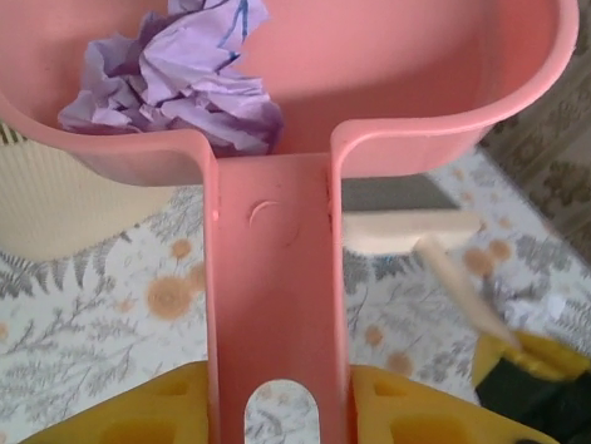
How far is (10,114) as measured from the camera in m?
0.10

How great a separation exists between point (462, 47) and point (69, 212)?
1.184ft

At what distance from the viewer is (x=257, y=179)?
0.09m

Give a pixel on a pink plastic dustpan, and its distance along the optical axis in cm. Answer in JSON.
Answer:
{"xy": [368, 24], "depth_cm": 13.8}

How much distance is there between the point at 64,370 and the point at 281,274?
1.347 feet

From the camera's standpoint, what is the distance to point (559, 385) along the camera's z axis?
0.31 meters

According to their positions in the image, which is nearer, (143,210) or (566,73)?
(143,210)

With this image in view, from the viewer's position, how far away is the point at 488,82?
128mm

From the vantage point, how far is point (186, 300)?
1.594 ft

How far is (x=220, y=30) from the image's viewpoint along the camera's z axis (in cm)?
12.7

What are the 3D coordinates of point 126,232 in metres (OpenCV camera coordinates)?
(-0.178, 0.011, 0.505)

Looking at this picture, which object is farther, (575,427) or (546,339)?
(546,339)

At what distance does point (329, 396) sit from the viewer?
8.3 centimetres

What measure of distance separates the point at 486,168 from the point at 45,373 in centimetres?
59.0

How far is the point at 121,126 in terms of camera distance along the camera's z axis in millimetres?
128

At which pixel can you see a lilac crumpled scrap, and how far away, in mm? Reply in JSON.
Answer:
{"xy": [181, 73], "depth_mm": 122}

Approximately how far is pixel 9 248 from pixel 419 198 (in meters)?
0.39

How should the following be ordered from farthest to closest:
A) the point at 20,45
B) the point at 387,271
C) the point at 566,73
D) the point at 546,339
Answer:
the point at 566,73 > the point at 387,271 > the point at 546,339 > the point at 20,45

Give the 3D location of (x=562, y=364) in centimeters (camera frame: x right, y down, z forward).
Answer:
(18.1, 9.7, 34.1)
